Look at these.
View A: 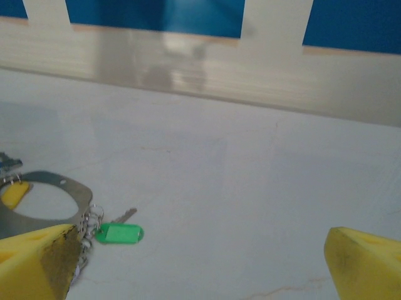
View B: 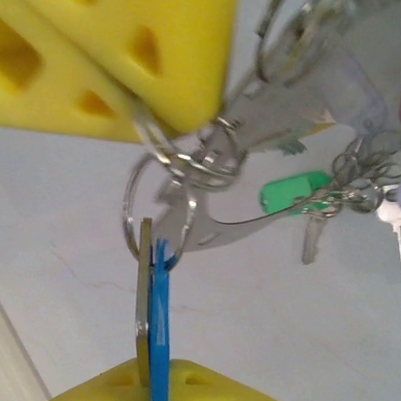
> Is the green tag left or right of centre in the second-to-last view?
left
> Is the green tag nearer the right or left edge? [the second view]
right
